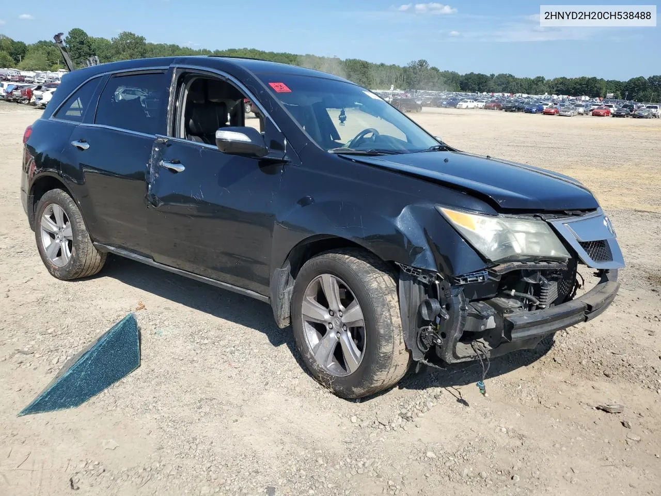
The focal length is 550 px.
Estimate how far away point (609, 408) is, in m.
3.36
